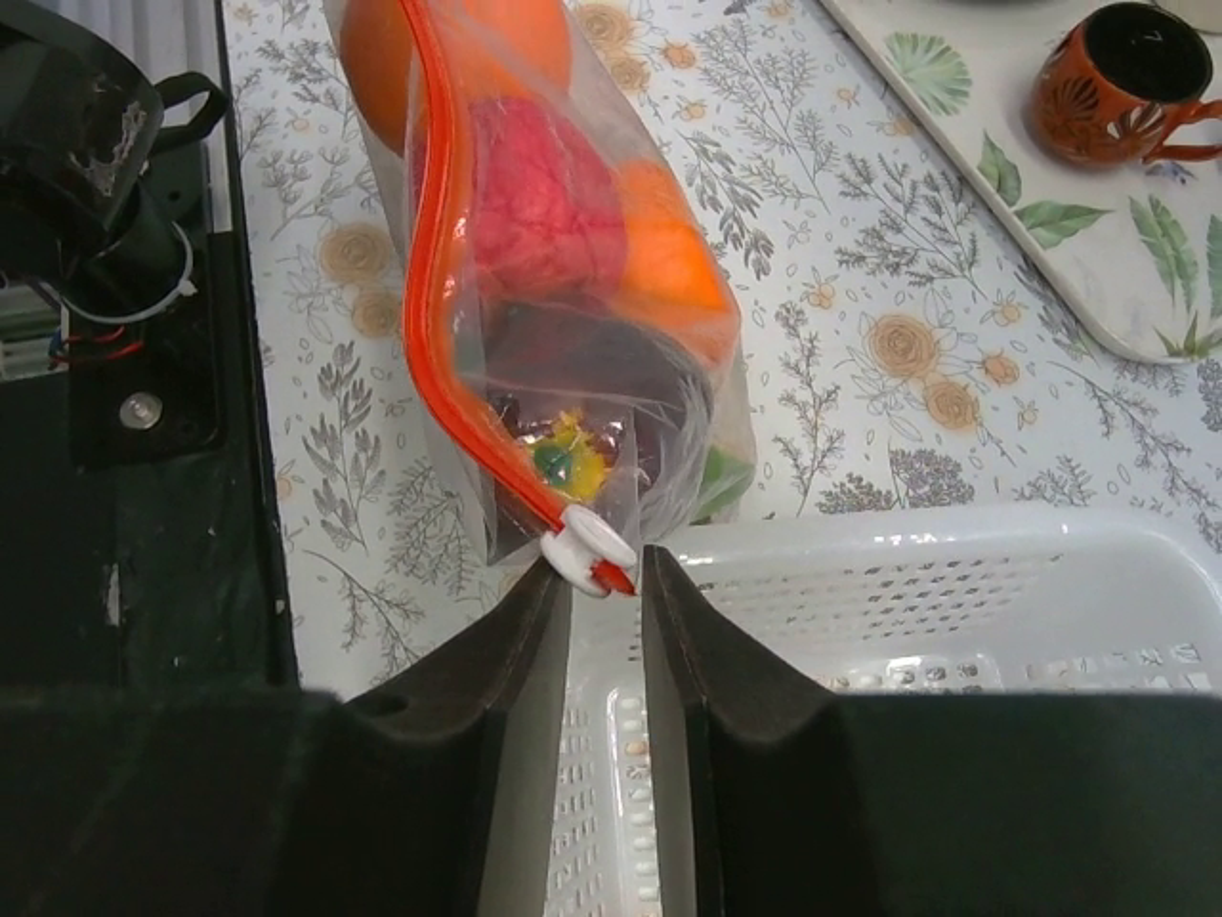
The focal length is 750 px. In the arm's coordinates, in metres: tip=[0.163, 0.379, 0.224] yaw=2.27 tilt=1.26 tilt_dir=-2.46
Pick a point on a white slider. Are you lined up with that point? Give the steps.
White slider: at (587, 543)
Spot straight below the gripper: (604, 563)
Gap right in the picture ~ -0.004 m
Gap up in the picture ~ -0.002 m
Picture right, in the arm's axes = (cos(yaw), sin(yaw)) = (cos(2.27), sin(2.27)) = (-0.644, 0.765)
Picture up, in the arm's axes = (-sin(yaw), cos(yaw)) = (-0.765, -0.644)
Move = gap right * picture right + gap up * picture up = -0.004 * (-0.644, 0.765) + (-0.002) * (-0.765, -0.644) = (0.004, -0.002) m
Target = tip + move = (0.163, 0.379) + (0.004, -0.002) = (0.167, 0.377) m
Distance to move = sqrt(0.004**2 + (-0.002)**2) = 0.004 m
Lined up (within 0.02 m)? 0.004 < 0.02, so yes
